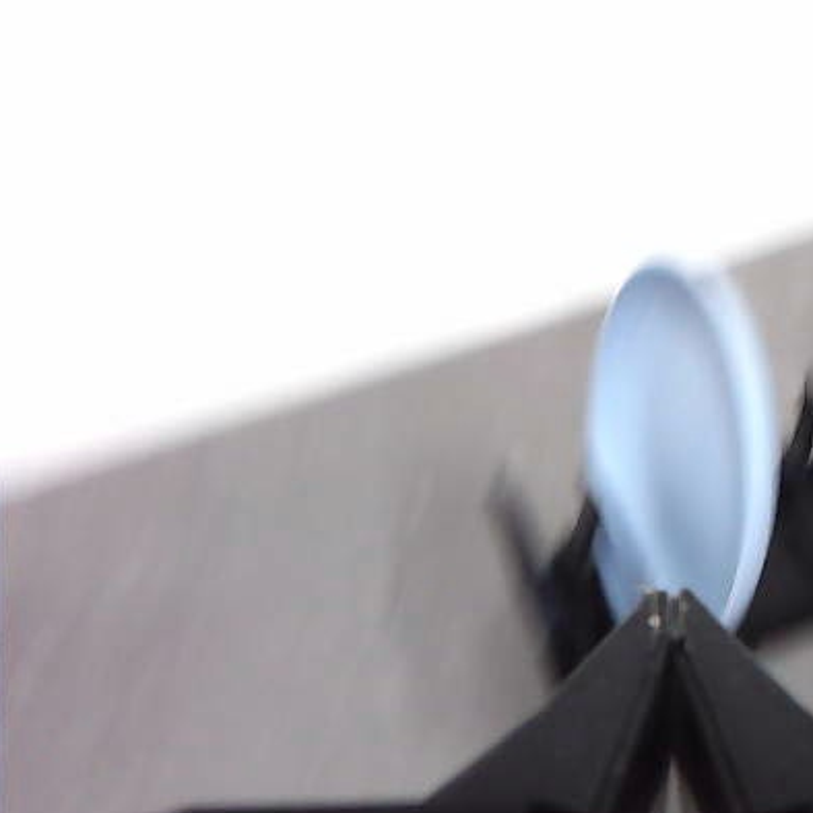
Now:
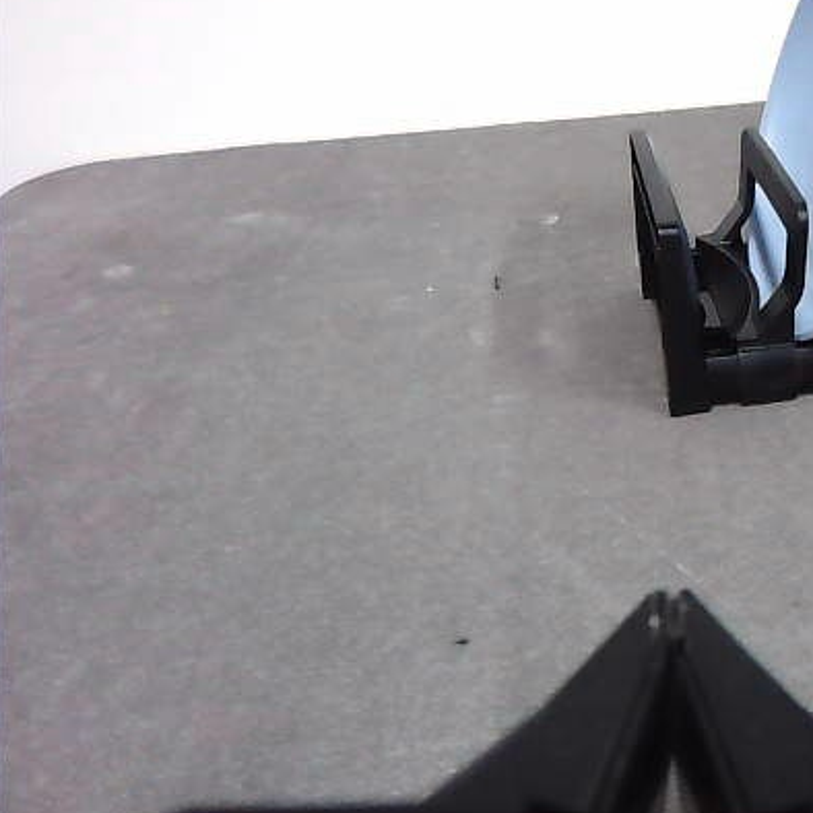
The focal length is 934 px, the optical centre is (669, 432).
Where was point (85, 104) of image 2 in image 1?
out of view
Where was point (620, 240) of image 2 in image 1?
[485, 540]
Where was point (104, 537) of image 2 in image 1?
out of view
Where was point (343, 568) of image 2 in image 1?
out of view
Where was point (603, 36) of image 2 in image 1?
[419, 305]
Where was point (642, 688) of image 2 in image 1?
on the gripper
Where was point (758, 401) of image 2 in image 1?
hidden
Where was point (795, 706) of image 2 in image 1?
on the gripper
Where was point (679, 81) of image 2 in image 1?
[495, 324]
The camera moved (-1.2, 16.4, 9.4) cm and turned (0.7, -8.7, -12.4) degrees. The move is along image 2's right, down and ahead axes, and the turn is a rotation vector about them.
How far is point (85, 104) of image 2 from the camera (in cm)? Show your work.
In image 1: out of view, so can't triangulate
Depth by eye ~ 65.2 cm
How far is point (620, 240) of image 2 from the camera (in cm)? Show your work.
In image 1: (485, 540)
Lens distortion: small
With the camera's turn undone = (485, 540) rotated by (-0.7, 8.7, 12.4) degrees = (608, 523)
Parallax in y = 523 - 240 = 283 px
Pixels from centre = 523 - 432 = 91 px
Depth = (focal length * move down - pixels from centre * move ahead) / parallax = (934 * 16.4 - 91 * 9.4) / 283 = (15317.6 - 855.4) / 283 = 14462.2 / 283 = 51.1 cm
